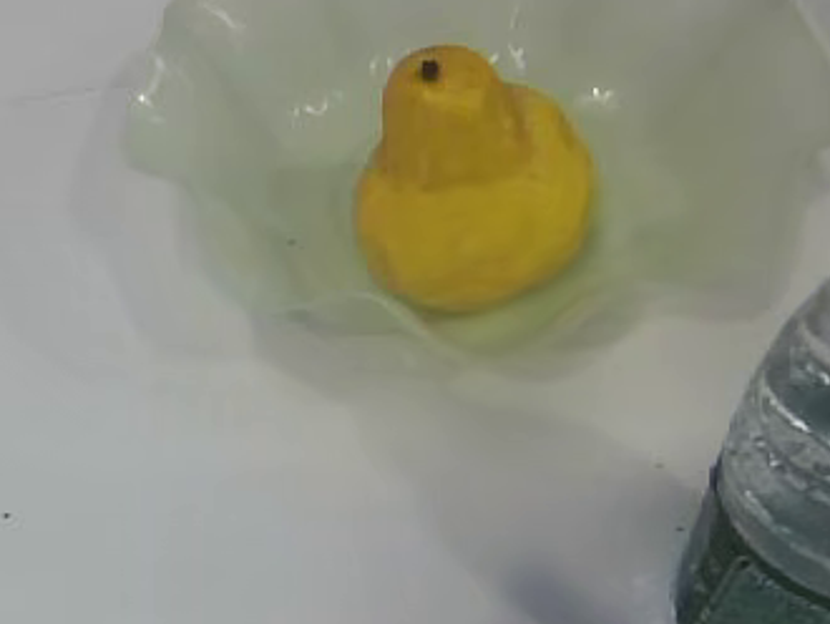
Prompt: From the camera's view, to reach the yellow pear, which way must the pale green plate at (x=705, y=96) travel horizontally? Answer in JSON.
Response: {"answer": "left"}

Prompt: Quick check: is the yellow pear more than 4.2in wide? Answer in JSON.
Response: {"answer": false}

